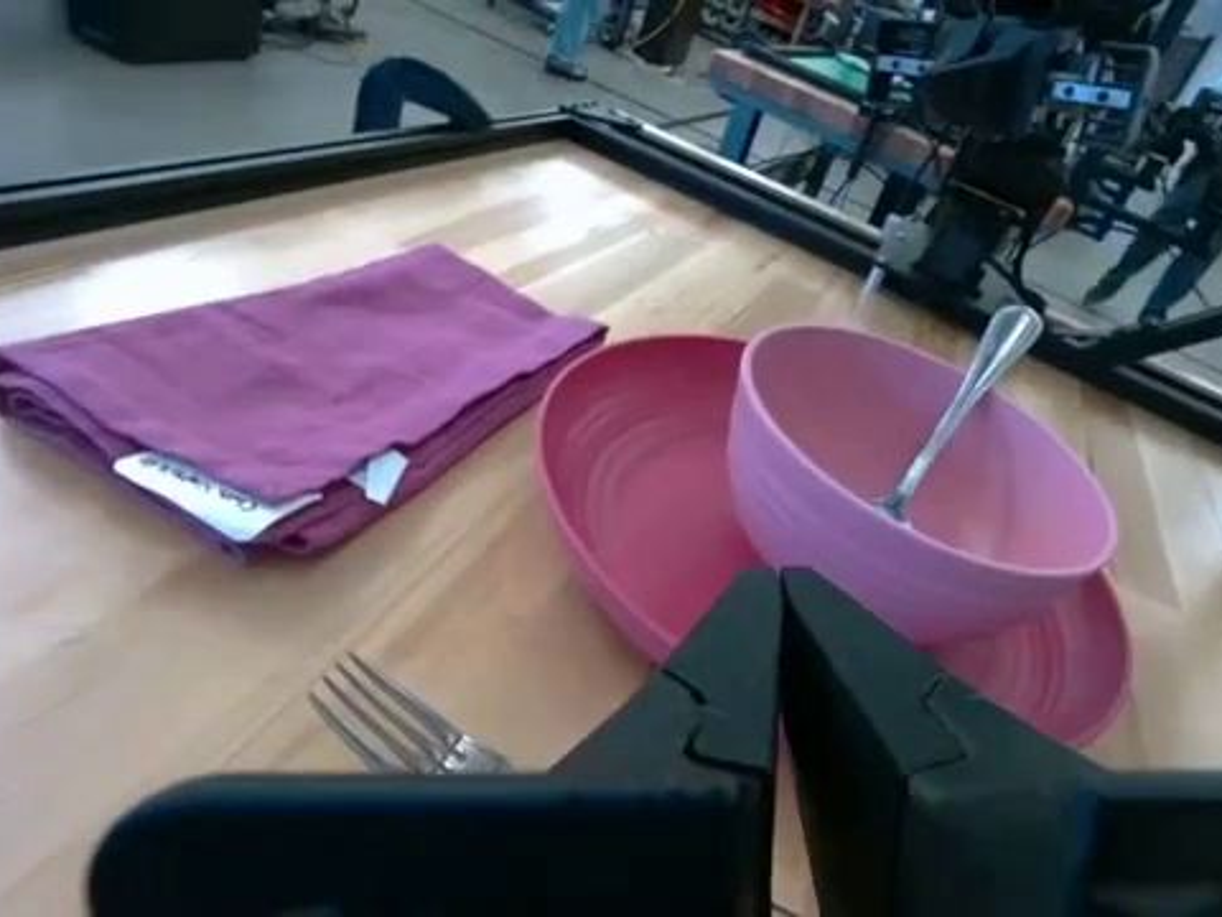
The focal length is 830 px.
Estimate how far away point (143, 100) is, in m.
2.609
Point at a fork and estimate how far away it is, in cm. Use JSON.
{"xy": [395, 734], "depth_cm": 22.9}
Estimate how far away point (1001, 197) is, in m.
0.662
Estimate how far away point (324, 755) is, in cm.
21.8
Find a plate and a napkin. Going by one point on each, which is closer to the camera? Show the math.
Plate: pixel (640, 403), depth ≈ 38.5 cm
Napkin: pixel (232, 398), depth ≈ 29.8 cm
Compare the depths: 29.8 < 38.5
Closer: napkin
